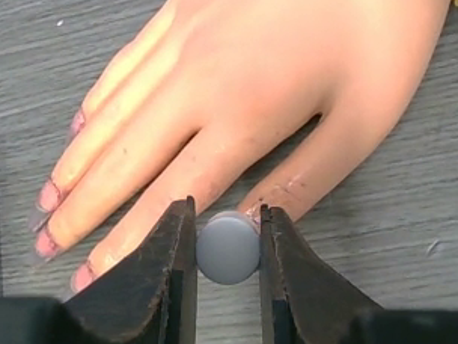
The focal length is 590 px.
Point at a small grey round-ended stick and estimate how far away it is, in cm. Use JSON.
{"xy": [229, 242], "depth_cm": 12.8}
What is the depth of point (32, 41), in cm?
23.7
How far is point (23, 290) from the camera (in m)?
0.220
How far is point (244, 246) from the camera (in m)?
0.128
